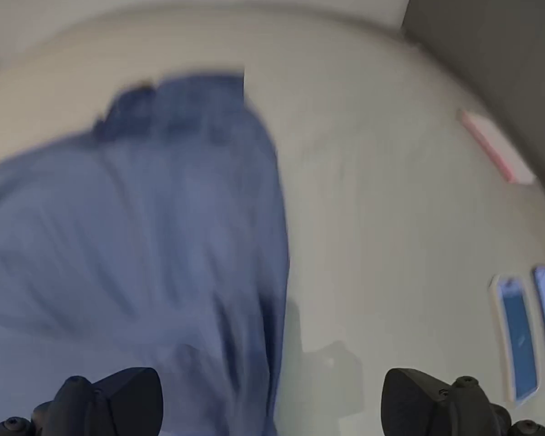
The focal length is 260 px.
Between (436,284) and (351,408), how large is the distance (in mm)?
155

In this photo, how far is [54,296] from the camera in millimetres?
179

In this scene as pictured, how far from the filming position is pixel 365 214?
270mm

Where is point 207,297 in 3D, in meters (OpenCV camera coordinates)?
(-0.053, 0.063, 0.196)

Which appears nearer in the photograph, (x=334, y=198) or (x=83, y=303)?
(x=83, y=303)

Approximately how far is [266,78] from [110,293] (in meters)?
0.413

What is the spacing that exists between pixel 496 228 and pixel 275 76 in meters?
0.446

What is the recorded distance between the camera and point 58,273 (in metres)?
0.191

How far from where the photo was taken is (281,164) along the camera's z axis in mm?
298

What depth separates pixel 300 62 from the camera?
1.606ft

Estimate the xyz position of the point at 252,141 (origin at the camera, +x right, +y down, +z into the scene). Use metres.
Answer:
(-0.024, -0.092, 0.302)

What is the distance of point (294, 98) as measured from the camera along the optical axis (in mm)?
390

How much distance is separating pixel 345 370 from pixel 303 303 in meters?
0.068

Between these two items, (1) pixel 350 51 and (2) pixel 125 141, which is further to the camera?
(1) pixel 350 51

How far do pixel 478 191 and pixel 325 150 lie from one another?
26.6cm

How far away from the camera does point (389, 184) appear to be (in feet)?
0.992

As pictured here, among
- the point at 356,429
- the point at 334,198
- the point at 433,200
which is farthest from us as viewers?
the point at 433,200

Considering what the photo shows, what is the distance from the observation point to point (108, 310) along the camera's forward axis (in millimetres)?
183

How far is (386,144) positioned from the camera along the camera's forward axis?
35.0cm

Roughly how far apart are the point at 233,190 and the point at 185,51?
0.453 metres

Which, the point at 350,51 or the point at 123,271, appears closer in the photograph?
the point at 123,271

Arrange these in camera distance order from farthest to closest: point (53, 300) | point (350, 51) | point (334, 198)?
1. point (350, 51)
2. point (334, 198)
3. point (53, 300)

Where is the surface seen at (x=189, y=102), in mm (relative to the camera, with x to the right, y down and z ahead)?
(-112, -161, 326)
